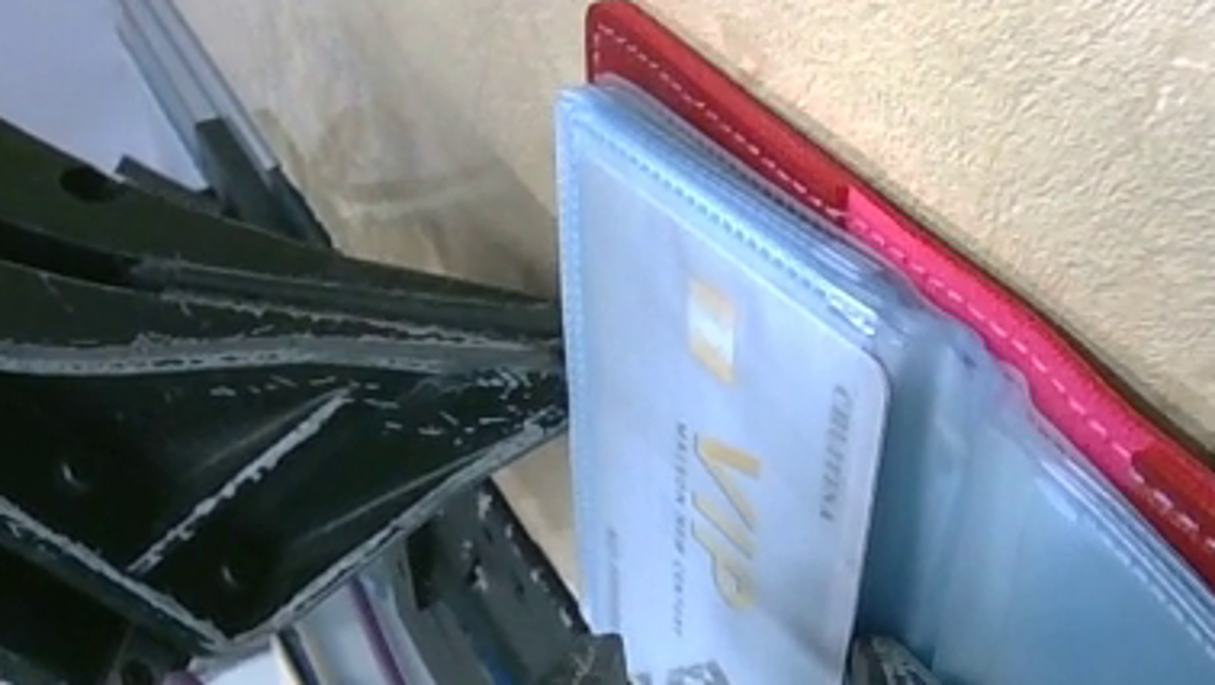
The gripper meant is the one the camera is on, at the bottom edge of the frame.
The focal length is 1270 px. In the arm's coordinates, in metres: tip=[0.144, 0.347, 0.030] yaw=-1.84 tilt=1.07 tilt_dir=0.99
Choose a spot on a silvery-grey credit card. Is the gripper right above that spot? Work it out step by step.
Silvery-grey credit card: pixel (728, 381)
Going straight down, the gripper lands at: (784, 643)
Offset right in the picture ≈ -0.009 m
Offset up in the picture ≈ 0.032 m
Picture right, in the arm's axes = (cos(yaw), sin(yaw)) = (cos(-1.84), sin(-1.84)) = (-0.266, -0.964)
Picture up, in the arm's axes = (-sin(yaw), cos(yaw)) = (0.964, -0.266)
Move = offset right * picture right + offset up * picture up = -0.009 * (-0.266, -0.964) + 0.032 * (0.964, -0.266) = (0.033, 0.000) m
New position = tip + move = (0.144, 0.347) + (0.033, 0.000) = (0.177, 0.347) m
Length of the move = sqrt(0.033^2 + 0.000^2) = 0.033 m
Lined up (within 0.02 m)? 0.033 >= 0.02, so no
